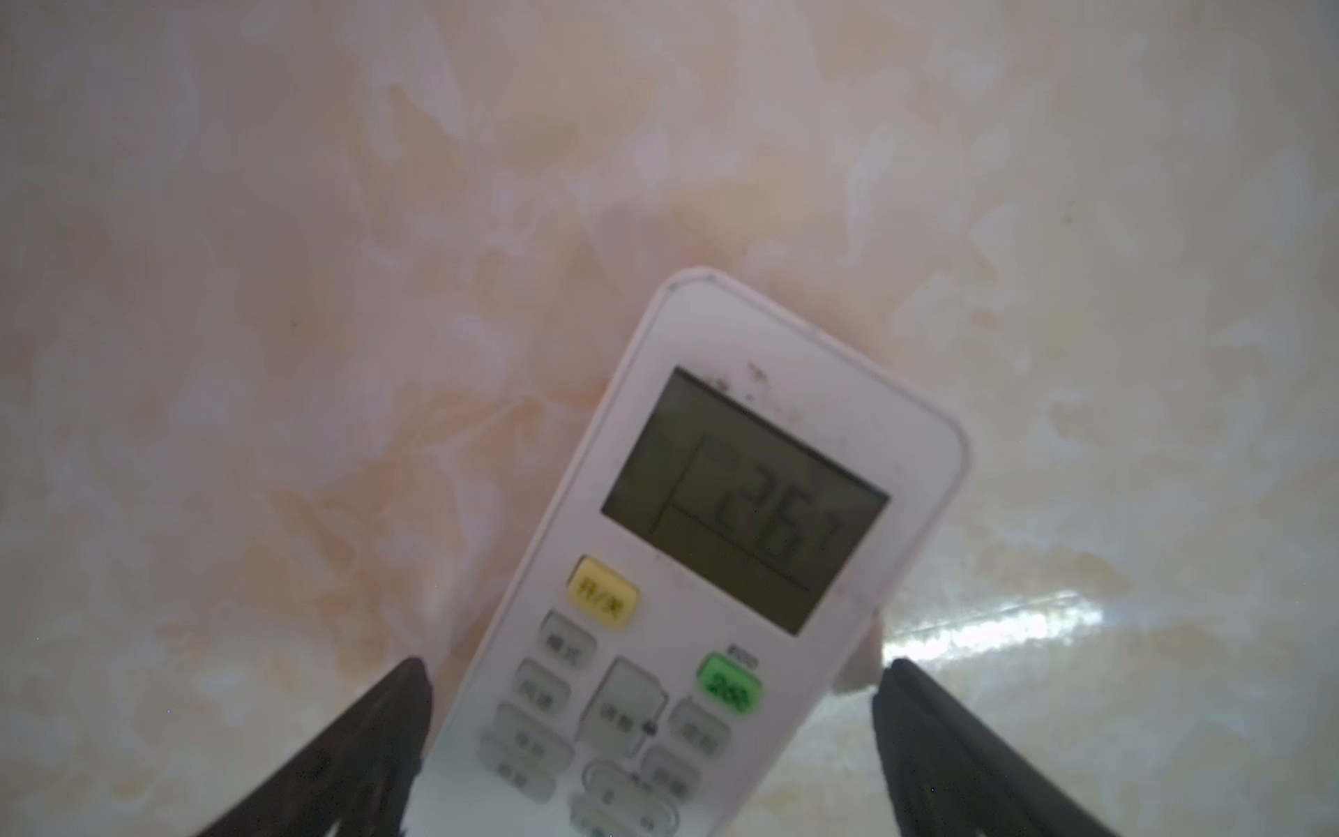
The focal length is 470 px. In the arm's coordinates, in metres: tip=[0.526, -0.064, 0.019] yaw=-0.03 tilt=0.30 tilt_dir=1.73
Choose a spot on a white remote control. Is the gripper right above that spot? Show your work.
White remote control: at (764, 478)
Where the gripper would land: (648, 689)
Error right in the image ≈ 0.019 m
Error up in the image ≈ 0.045 m
Image right, in the arm's axes = (cos(yaw), sin(yaw)) = (cos(-0.03), sin(-0.03)) = (1.000, -0.030)
Image up, in the arm's axes = (-sin(yaw), cos(yaw)) = (0.030, 1.000)
Move = error right × image right + error up × image up = 0.019 × (1.000, -0.030) + 0.045 × (0.030, 1.000) = (0.020, 0.044) m
New position = tip + move = (0.526, -0.064) + (0.020, 0.044) = (0.546, -0.020) m
Distance to move = √(0.020² + 0.044²) = 0.048 m
Lined up (within 0.02 m)? 0.048 ≥ 0.02, so no
